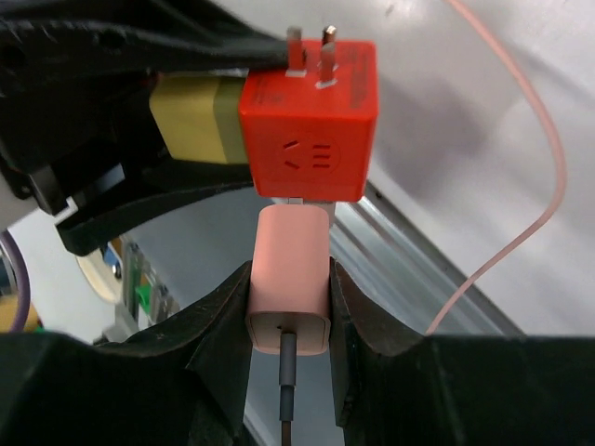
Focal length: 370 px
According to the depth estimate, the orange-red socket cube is 0.16 metres from the camera.
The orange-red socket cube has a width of 0.06 metres.
